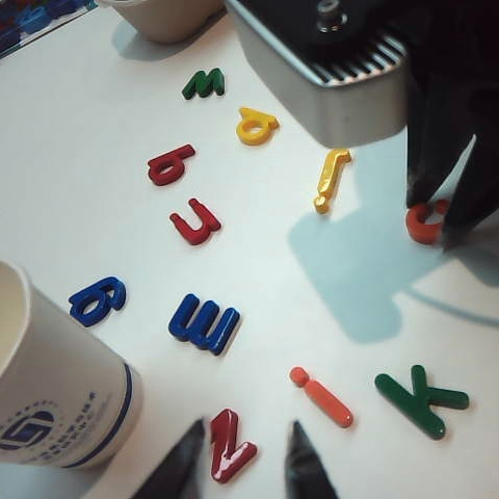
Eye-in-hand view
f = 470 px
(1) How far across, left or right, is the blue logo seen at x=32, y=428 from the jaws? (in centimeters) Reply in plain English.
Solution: The side-to-side move that centers the gripper on the blue logo seen at x=32, y=428 is 8.3 cm to the left.
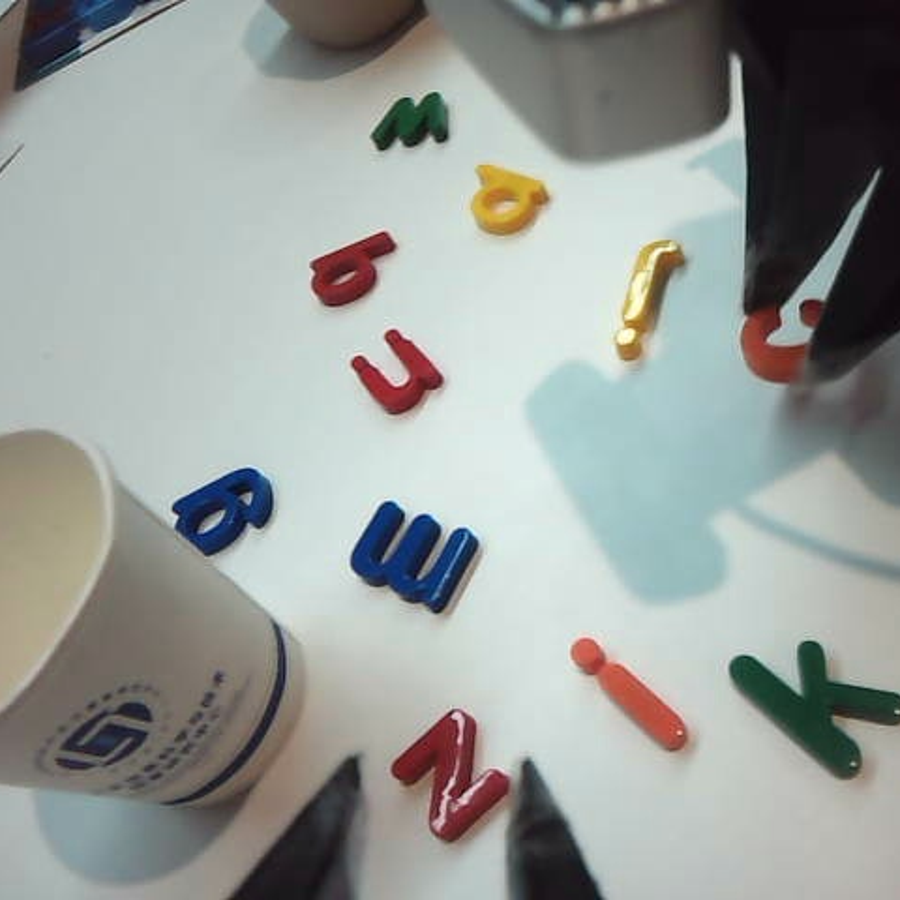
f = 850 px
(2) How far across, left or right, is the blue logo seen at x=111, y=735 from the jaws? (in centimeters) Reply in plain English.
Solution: The side-to-side move that centers the gripper on the blue logo seen at x=111, y=735 is 7.2 cm to the left.
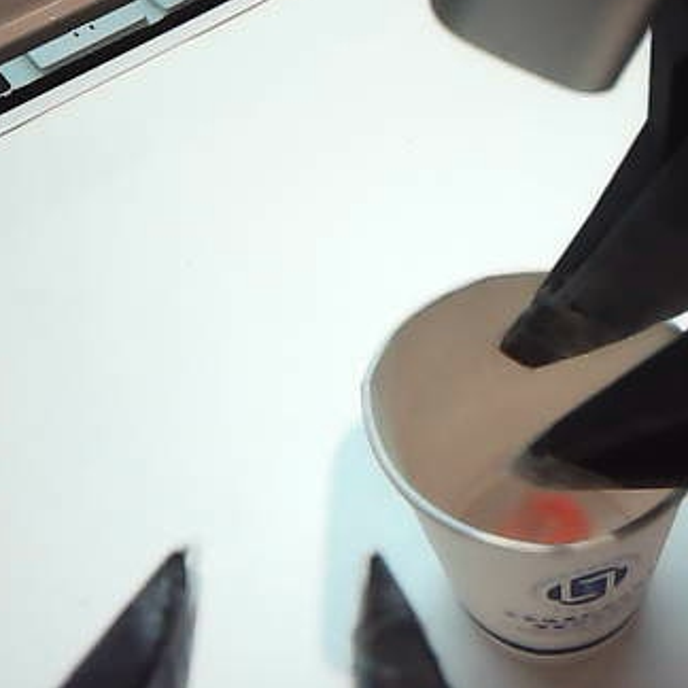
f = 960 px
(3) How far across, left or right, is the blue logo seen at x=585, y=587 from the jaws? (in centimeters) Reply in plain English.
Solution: The side-to-side move that centers the gripper on the blue logo seen at x=585, y=587 is 5.4 cm to the right.
